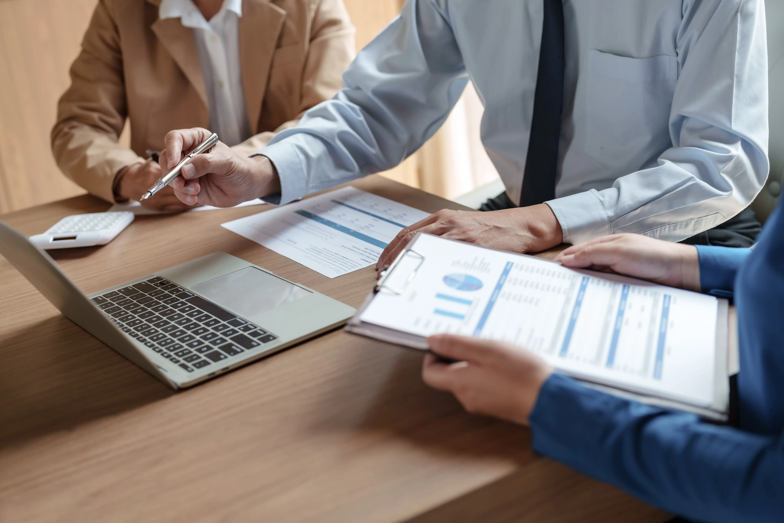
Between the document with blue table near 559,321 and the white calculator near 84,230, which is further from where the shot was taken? the white calculator
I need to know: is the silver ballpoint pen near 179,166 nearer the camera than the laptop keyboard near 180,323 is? no
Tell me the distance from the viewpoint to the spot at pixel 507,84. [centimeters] 110.2 cm
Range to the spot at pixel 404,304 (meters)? 0.705 m
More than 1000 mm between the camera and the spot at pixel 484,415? no
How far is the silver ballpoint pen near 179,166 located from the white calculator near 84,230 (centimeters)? 15.7 cm
